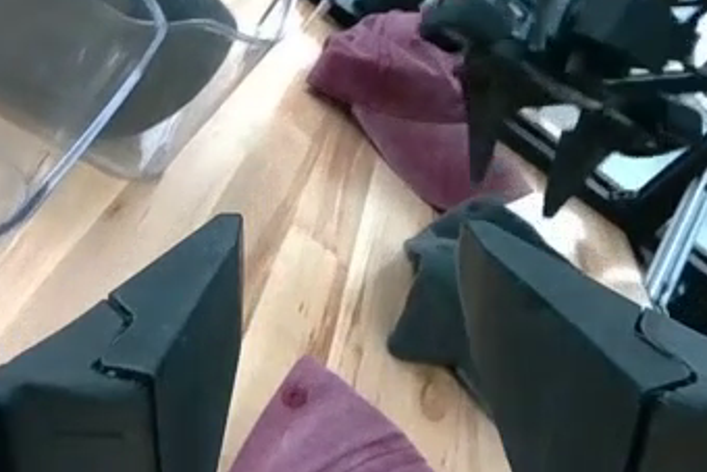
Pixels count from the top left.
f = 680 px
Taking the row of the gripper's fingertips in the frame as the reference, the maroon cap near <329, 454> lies below it.
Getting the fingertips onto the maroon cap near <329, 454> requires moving 0.4 cm left, 11.3 cm down and 7.1 cm forward.
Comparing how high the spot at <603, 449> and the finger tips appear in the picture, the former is lower.
